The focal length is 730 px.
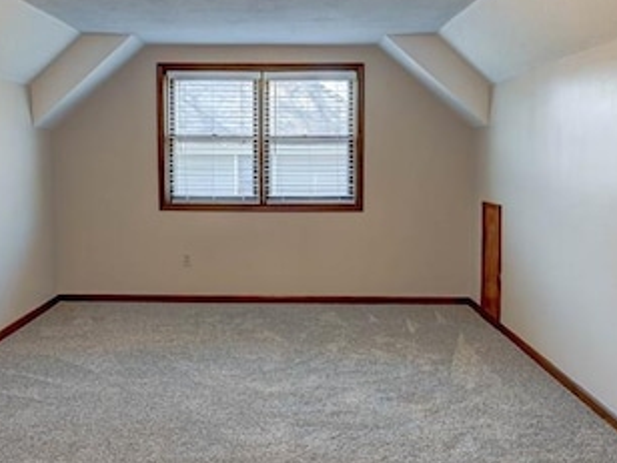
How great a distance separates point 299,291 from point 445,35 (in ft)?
7.78

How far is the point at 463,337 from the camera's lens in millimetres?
5105

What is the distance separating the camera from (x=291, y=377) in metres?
4.13

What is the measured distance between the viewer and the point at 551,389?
396cm

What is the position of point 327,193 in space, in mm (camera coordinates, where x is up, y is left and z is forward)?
(321, -153, 6250)

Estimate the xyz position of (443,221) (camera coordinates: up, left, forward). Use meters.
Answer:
(0.08, -1.12, 6.21)

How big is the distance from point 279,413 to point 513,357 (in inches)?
69.1

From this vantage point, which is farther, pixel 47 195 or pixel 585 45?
pixel 47 195

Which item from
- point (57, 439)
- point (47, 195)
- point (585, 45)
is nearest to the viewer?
point (57, 439)

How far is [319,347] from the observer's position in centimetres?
479

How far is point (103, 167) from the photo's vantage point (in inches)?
239

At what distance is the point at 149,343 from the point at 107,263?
157cm

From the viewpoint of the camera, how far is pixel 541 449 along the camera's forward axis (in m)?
3.15

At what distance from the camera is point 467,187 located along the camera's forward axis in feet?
20.3

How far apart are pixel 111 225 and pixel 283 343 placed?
2117 mm

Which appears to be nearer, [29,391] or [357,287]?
[29,391]

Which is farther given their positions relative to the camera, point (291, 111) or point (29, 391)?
point (291, 111)

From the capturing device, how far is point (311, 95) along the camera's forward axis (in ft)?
20.3

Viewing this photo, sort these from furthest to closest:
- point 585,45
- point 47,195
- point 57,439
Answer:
point 47,195, point 585,45, point 57,439

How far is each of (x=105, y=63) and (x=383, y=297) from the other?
2.93 m

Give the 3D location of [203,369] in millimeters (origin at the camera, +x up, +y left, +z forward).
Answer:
(-807, 617, 4240)

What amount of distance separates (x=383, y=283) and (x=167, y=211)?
1.92m

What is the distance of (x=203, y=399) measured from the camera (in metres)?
3.72
